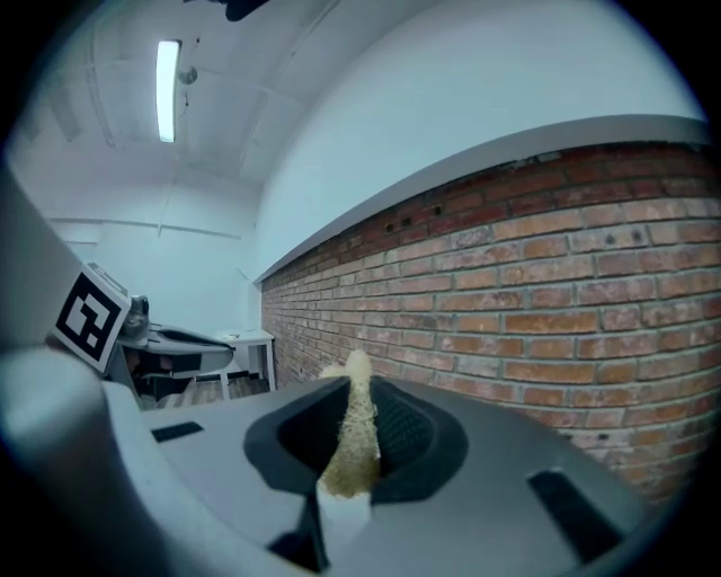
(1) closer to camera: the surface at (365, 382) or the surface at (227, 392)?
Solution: surface at (365, 382)
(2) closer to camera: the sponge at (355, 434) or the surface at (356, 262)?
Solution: sponge at (355, 434)
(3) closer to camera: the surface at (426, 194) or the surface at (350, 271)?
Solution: surface at (426, 194)
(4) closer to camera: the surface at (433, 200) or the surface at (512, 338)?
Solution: surface at (512, 338)
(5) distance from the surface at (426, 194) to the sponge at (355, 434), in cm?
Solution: 63.4
